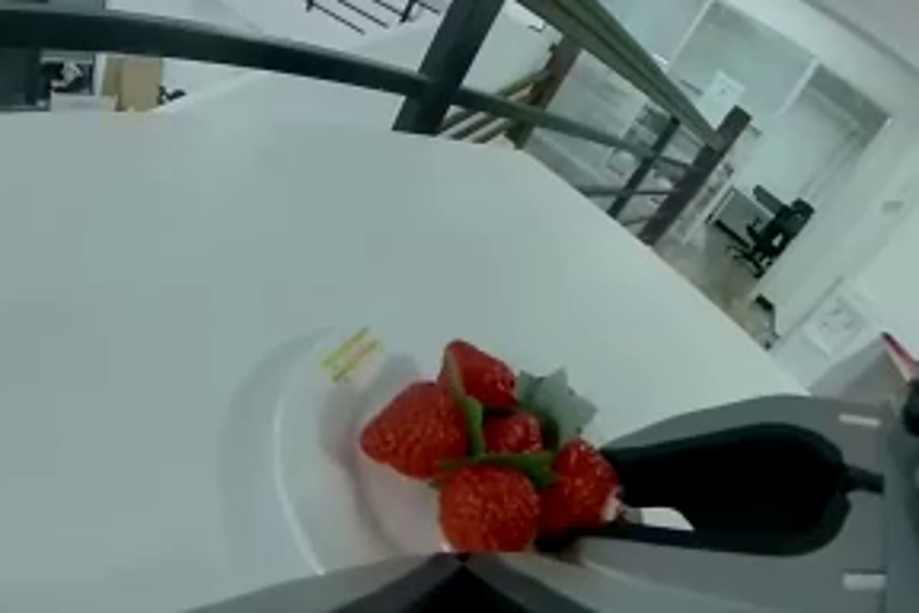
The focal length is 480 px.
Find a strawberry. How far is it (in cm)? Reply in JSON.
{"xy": [483, 502], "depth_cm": 14.6}
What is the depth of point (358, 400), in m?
0.182
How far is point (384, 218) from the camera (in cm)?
31.3
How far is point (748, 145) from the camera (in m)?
4.473
